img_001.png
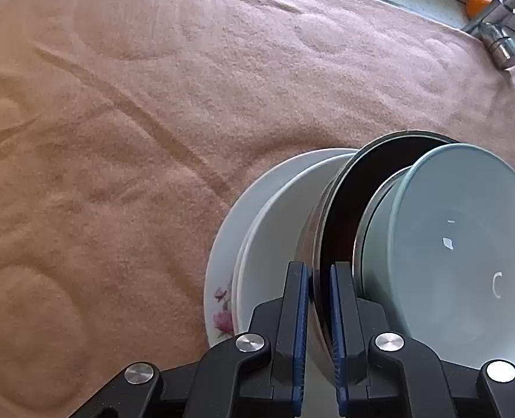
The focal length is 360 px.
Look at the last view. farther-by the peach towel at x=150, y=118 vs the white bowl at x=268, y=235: 0.054 meters
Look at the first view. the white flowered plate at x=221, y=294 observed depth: 0.187 meters
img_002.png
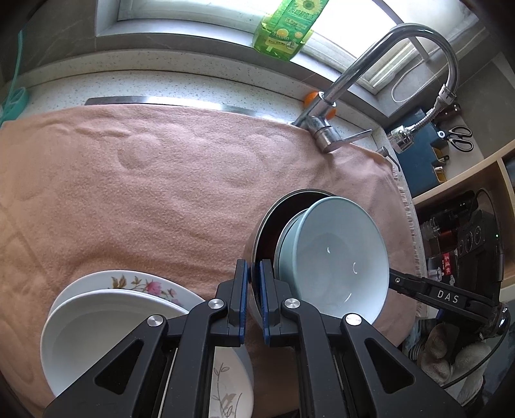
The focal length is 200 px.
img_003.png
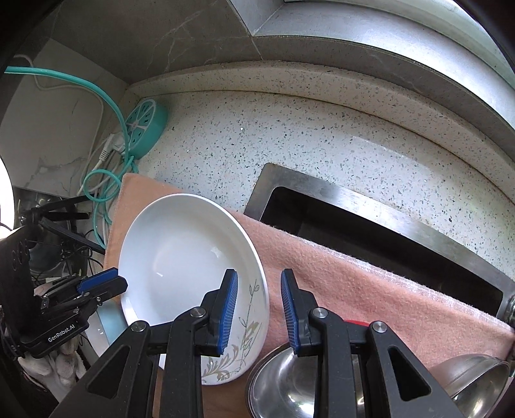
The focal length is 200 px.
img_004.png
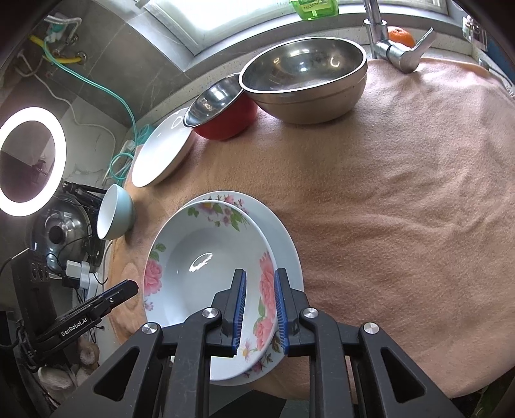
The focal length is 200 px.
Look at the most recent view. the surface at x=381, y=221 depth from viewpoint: 0.143 meters
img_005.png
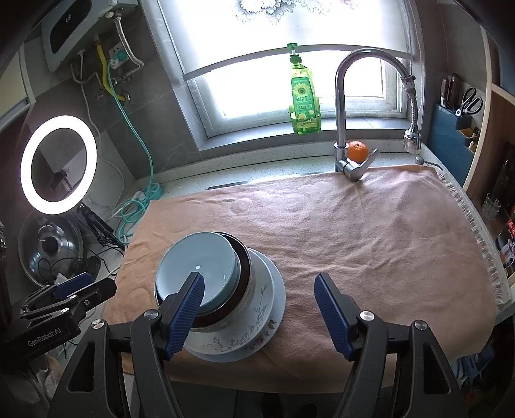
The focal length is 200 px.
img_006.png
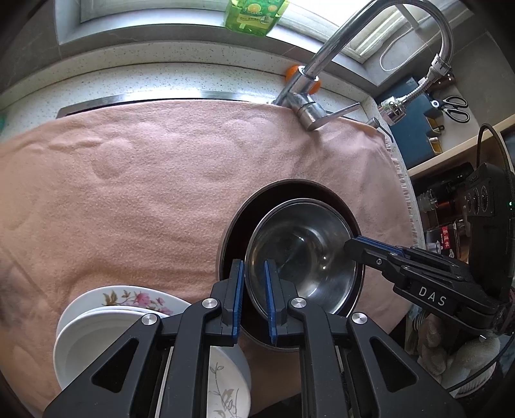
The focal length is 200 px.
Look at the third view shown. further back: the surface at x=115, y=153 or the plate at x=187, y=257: The surface at x=115, y=153
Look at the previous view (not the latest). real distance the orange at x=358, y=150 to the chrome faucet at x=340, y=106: 0.183 meters
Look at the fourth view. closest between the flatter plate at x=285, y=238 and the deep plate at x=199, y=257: The flatter plate
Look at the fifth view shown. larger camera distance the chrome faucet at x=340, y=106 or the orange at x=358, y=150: The orange
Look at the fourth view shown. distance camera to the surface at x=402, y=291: 0.119 meters
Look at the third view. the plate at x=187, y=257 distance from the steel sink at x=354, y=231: 0.156 meters
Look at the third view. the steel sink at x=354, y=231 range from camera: 0.166 meters
